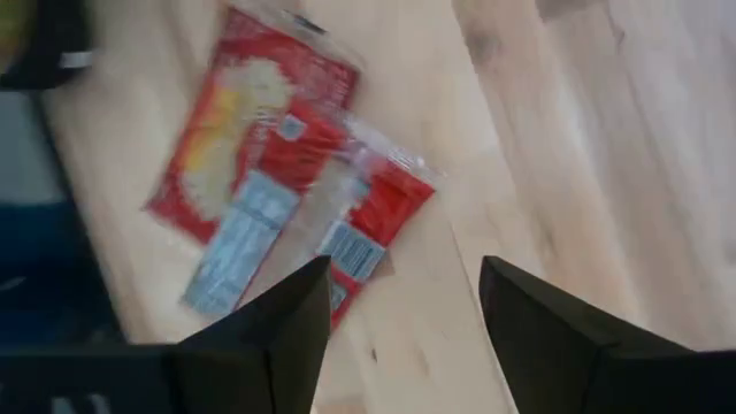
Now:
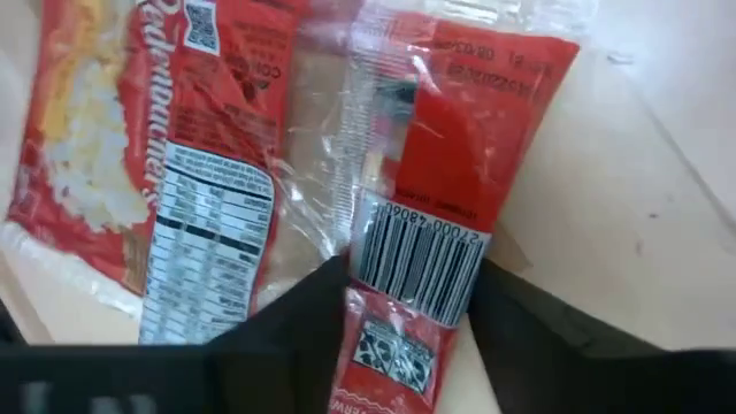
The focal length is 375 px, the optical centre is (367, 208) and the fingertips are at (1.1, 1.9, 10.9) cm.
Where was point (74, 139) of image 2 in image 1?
[204, 174]
